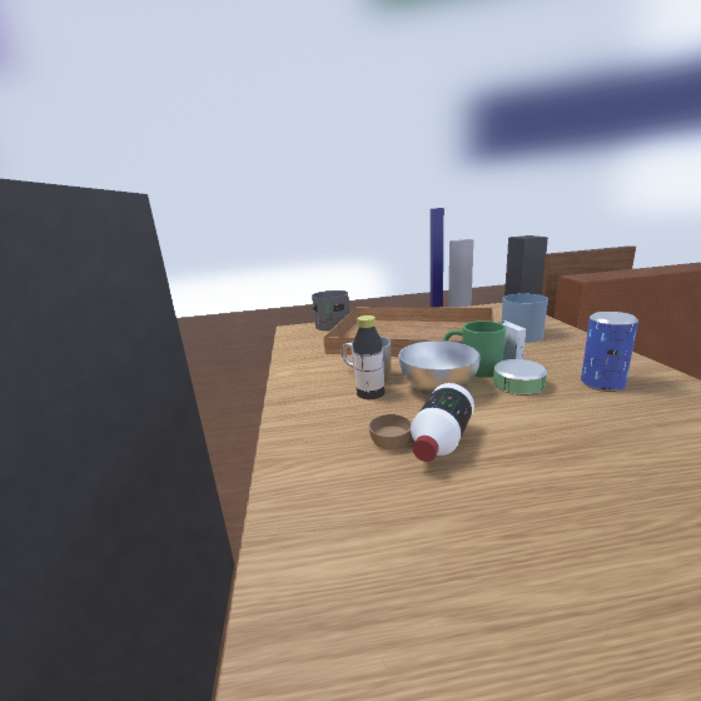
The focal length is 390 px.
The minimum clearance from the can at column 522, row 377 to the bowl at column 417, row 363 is 0.033 m.
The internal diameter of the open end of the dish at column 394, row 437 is 0.058 m.
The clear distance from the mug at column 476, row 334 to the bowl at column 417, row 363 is 0.010 m.
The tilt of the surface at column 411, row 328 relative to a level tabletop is 0°.
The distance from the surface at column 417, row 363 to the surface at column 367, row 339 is 0.146 m.
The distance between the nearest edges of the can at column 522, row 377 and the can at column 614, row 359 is 0.062 m.
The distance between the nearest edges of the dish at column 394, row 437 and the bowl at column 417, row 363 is 0.090 m.
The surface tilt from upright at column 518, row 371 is 88°.
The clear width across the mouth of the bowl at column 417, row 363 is 0.134 m.
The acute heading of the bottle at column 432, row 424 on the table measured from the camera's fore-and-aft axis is 30°.
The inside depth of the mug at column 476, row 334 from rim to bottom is 0.086 m.
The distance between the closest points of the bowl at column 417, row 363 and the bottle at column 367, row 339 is 0.028 m.
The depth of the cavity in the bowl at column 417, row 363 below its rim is 0.060 m.
